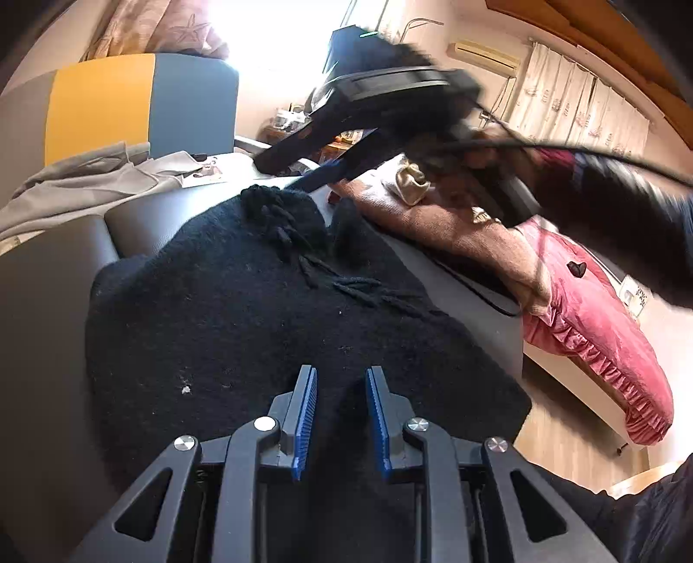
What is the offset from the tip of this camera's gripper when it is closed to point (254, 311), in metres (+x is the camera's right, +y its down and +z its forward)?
(-0.047, -0.029, 0.010)

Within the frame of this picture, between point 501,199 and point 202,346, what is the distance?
207 mm

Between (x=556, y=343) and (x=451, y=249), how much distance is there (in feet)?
3.19

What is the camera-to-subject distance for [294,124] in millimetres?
1180

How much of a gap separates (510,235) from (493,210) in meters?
0.27

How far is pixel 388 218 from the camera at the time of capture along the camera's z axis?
0.42m

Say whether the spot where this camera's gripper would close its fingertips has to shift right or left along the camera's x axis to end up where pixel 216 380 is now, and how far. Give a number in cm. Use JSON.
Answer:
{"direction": "left", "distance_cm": 6.0}

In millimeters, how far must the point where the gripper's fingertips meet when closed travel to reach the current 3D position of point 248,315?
58

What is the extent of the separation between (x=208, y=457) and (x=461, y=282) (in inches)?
15.28

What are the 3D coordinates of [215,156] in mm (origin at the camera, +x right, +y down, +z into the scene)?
(-427, -493, 736)

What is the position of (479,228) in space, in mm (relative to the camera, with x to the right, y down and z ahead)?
(221, -117, 376)

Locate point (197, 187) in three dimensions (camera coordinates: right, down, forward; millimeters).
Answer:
(-247, -196, 378)

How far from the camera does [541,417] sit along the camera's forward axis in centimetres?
99.3

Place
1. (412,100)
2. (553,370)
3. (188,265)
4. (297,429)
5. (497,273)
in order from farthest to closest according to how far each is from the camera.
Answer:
1. (553,370)
2. (497,273)
3. (188,265)
4. (412,100)
5. (297,429)

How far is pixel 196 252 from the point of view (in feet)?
0.46

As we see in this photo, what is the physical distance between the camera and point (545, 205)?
15.0 cm

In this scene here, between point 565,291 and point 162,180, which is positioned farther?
point 565,291

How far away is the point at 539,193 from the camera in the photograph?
14.8 cm

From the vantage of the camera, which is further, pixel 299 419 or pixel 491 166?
pixel 491 166

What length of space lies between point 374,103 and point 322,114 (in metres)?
0.03

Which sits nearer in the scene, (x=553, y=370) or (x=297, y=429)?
(x=297, y=429)

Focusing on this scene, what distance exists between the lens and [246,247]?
162 millimetres

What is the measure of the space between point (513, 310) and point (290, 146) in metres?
0.39

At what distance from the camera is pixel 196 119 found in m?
0.68

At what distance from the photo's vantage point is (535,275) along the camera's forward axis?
1.180 feet

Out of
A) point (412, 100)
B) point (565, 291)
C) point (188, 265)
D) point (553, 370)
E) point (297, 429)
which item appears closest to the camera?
point (297, 429)

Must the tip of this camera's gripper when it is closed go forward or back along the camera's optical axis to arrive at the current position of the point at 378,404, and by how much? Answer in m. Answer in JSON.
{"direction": "back", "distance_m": 0.039}
